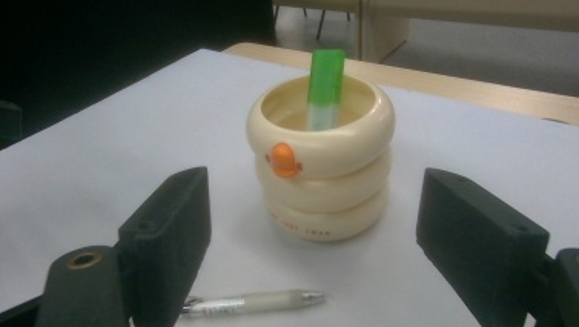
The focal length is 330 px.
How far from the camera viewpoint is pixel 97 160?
379 mm

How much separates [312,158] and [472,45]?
90.21 inches

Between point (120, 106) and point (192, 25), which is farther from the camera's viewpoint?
point (192, 25)

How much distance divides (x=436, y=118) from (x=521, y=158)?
0.295 ft

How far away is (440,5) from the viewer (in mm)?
1532

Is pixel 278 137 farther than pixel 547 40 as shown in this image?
No

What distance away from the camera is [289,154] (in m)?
0.198

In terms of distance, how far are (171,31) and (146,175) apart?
771 millimetres

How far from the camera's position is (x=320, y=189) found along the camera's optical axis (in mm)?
218

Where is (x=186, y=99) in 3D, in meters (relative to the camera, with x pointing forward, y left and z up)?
(0.472, 0.147, 0.092)

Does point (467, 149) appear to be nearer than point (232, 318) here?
No

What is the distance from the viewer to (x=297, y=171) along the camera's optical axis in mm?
203

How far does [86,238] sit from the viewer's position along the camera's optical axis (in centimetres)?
28.8

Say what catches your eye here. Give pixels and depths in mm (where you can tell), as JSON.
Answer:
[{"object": "clear pen", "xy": [254, 303]}, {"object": "green marker", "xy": [324, 83], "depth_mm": 239}, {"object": "cream ring-stacked cup", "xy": [321, 160]}]

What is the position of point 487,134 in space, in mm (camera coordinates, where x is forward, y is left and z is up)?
(334, -197, 29)

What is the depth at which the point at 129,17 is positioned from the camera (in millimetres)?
860

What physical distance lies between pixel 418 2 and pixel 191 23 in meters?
1.120

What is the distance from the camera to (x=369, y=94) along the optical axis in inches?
9.29
